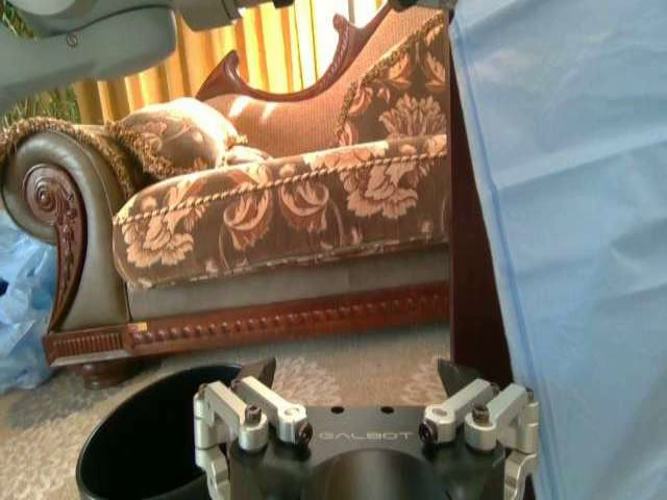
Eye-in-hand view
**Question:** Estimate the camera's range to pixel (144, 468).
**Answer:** The depth is 0.48 m.

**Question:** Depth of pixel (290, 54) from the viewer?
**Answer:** I'd estimate 2.41 m.

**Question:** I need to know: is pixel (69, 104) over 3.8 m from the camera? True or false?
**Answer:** false

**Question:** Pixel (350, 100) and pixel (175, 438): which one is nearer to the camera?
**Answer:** Closer: pixel (175, 438)

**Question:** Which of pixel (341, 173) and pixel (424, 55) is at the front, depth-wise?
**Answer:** Looks like pixel (341, 173).

